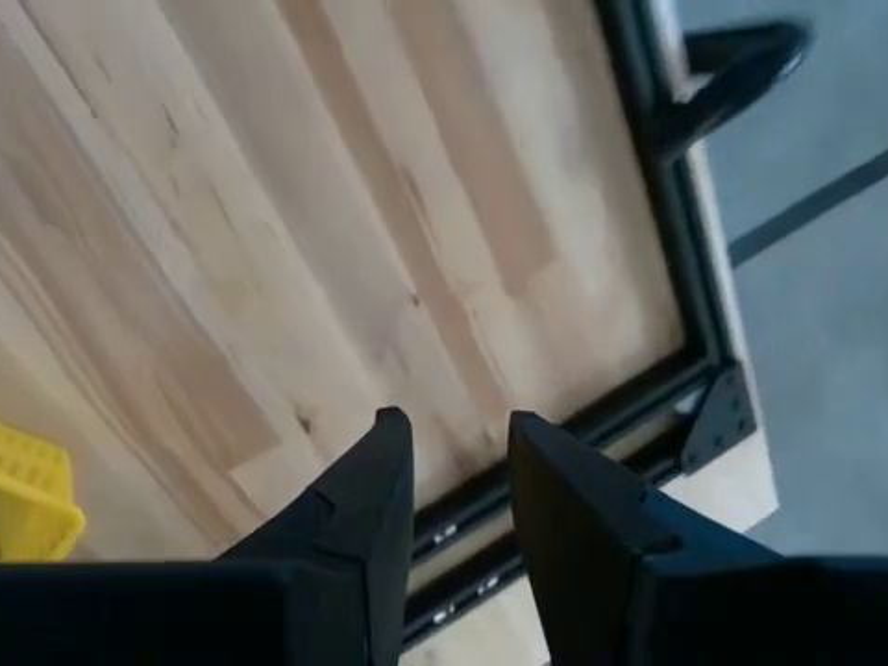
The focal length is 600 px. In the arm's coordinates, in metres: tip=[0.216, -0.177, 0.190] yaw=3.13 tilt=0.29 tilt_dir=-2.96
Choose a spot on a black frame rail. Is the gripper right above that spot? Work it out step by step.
Black frame rail: at (642, 398)
Going straight down, the gripper lands at: (320, 252)
Gap right in the picture ≈ 0.195 m
Gap up in the picture ≈ -0.099 m
Picture right, in the arm's axes = (cos(yaw), sin(yaw)) = (cos(3.13), sin(3.13)) = (-1.000, 0.012)
Picture up, in the arm's axes = (-sin(yaw), cos(yaw)) = (-0.012, -1.000)
Move = gap right × picture right + gap up × picture up = 0.195 × (-1.000, 0.012) + (-0.099) × (-0.012, -1.000) = (-0.194, 0.101) m
New position = tip + move = (0.216, -0.177) + (-0.194, 0.101) = (0.022, -0.076) m
Length of the move = √((-0.194)² + 0.101²) = 0.219 m
Lined up (within 0.02 m)? 0.219 ≥ 0.02, so no
